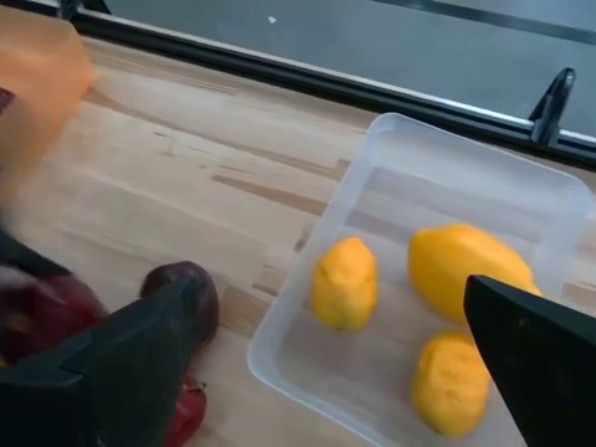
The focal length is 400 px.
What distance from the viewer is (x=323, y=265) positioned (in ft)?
1.071

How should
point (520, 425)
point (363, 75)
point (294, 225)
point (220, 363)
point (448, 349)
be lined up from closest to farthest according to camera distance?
point (520, 425) < point (448, 349) < point (220, 363) < point (294, 225) < point (363, 75)

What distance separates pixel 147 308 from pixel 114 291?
13.35 inches

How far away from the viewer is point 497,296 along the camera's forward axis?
0.301 feet

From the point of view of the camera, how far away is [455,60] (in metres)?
1.661

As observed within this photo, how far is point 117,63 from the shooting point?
0.515 metres

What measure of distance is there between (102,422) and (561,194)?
0.393m

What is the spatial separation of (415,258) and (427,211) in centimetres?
8.3

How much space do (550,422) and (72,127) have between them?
533 mm

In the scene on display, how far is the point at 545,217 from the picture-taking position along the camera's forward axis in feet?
1.225

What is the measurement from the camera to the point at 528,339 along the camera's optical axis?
0.081 meters

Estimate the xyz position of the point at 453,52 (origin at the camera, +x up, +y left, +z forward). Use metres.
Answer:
(0.720, -0.657, 1.683)

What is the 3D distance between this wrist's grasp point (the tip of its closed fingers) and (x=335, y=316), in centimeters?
21.3

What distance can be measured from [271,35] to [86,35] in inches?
55.70

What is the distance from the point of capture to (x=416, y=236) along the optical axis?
33.4 cm

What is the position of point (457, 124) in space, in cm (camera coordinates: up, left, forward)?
(10.5, -16.9, 42.3)

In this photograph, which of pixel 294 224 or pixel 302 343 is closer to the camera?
pixel 302 343

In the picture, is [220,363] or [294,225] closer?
[220,363]

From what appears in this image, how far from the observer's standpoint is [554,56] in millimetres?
1626

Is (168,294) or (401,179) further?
(401,179)

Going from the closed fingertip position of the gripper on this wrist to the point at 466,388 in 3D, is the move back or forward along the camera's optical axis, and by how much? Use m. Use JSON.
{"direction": "forward", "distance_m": 0.169}

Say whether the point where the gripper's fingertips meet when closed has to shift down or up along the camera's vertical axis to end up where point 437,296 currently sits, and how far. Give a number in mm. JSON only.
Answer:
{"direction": "down", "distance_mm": 38}

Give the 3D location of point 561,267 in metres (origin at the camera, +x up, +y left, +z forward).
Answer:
(-0.040, -0.238, 0.358)

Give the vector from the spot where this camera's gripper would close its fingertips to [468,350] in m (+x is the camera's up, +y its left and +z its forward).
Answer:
(-0.075, -0.114, 0.184)

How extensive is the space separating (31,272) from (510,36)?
1969 millimetres

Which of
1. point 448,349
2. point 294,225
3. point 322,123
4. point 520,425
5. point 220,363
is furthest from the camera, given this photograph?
point 322,123

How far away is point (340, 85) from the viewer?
17.97 inches
